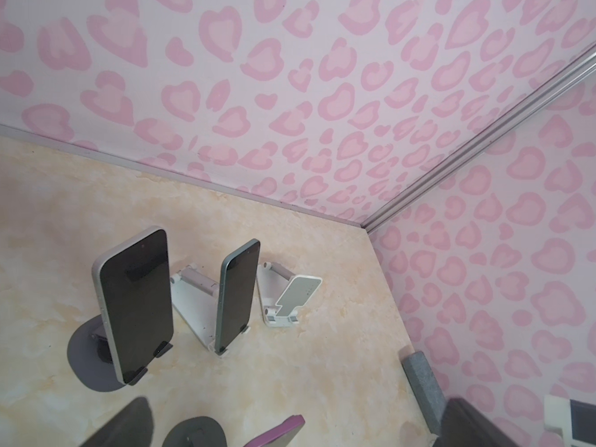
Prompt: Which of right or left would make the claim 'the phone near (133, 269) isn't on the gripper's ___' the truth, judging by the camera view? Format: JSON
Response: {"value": "right"}

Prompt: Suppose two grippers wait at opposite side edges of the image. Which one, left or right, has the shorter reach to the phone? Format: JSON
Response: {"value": "left"}

